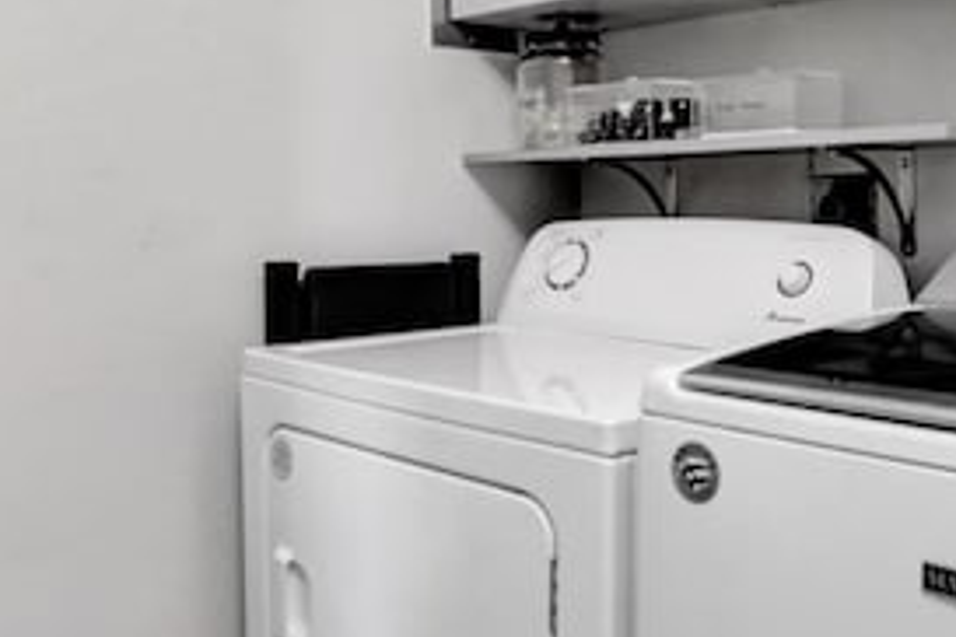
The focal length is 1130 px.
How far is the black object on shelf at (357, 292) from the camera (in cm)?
195.3
